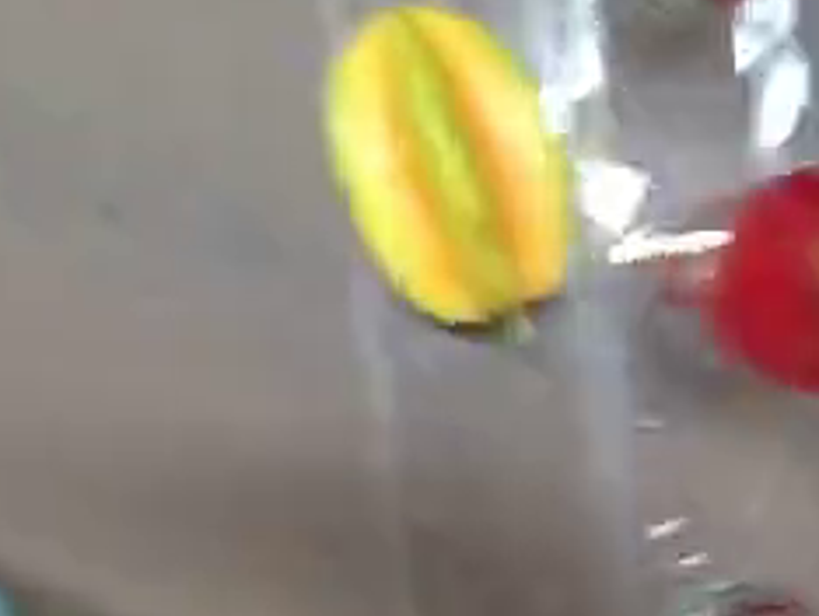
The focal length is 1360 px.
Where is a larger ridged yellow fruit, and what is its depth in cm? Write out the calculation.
Position in the image: (449, 169)
Endpoints: (384, 11), (512, 314)
Span in the image = sqrt((512 - 384)**2 + (314 - 11)**2) = 329 px
Physical span ~ 10.3 cm
Distance from the camera = focal length * physical span / span in the image = 1360 * 10.3 / 329 = 42.6 cm
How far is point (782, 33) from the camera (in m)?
0.470
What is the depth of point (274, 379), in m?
0.486
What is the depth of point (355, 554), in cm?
49.4
